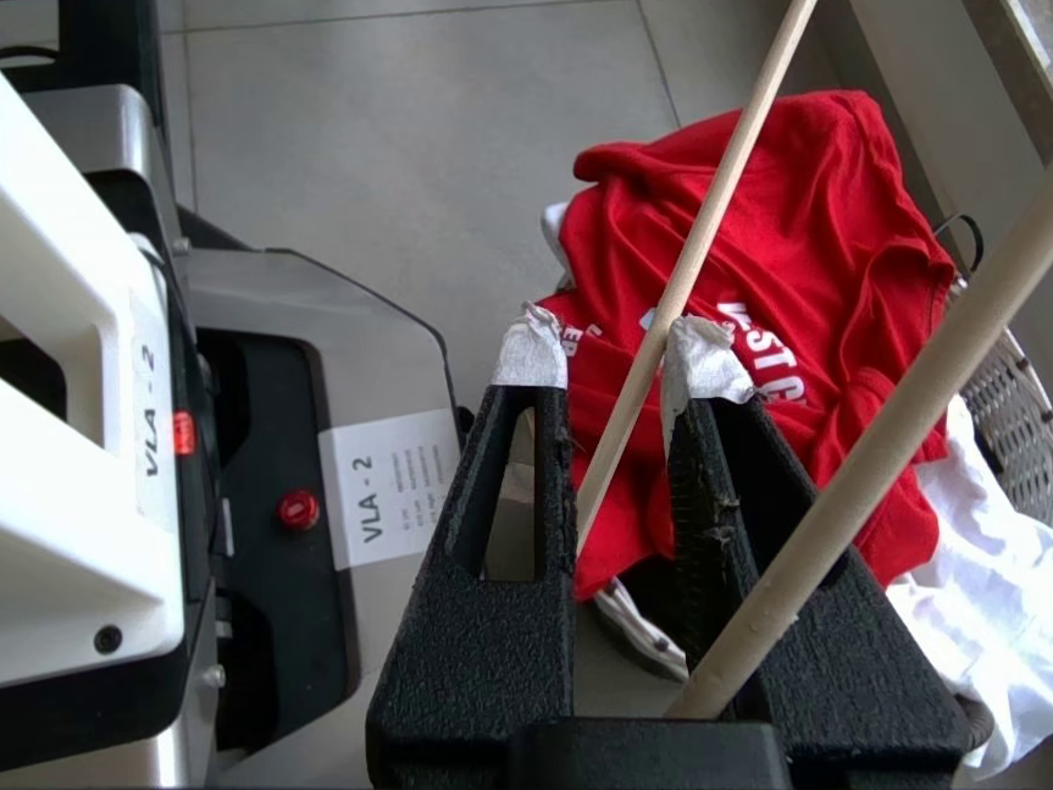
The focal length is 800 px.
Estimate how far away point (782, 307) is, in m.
0.54
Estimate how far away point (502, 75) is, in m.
1.05
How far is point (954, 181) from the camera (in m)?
0.91
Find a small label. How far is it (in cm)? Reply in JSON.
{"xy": [389, 457], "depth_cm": 58.3}
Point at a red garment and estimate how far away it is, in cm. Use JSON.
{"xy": [829, 271], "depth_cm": 56.4}
